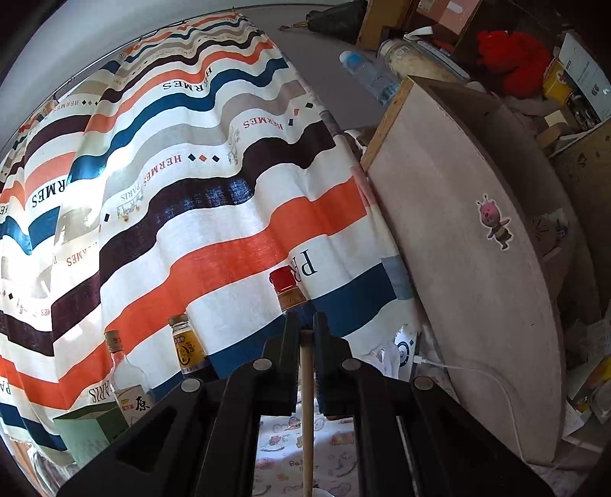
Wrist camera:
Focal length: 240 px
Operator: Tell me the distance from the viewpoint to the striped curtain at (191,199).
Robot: About 13.2 in from the camera.
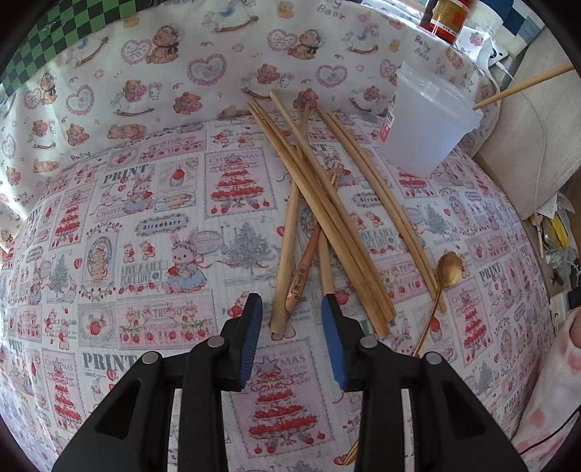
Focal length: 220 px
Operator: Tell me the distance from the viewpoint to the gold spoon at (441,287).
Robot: About 5.8 in from the camera.
